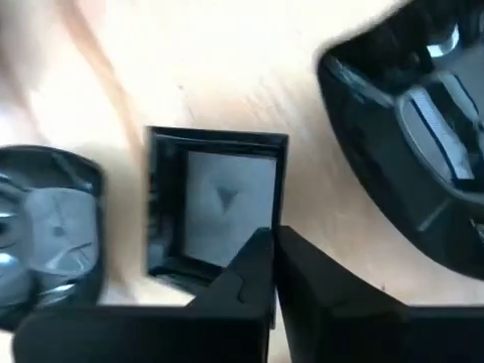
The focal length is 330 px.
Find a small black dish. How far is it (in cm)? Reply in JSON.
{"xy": [218, 169], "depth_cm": 12.5}
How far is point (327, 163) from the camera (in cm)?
11.8
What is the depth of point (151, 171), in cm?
12.2
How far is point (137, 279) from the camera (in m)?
0.15
